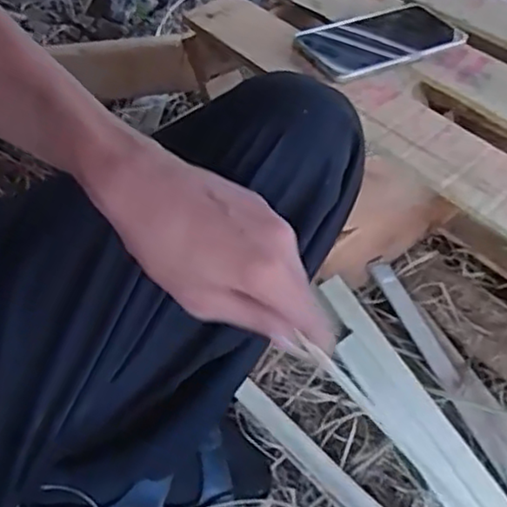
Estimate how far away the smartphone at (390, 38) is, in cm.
64.0
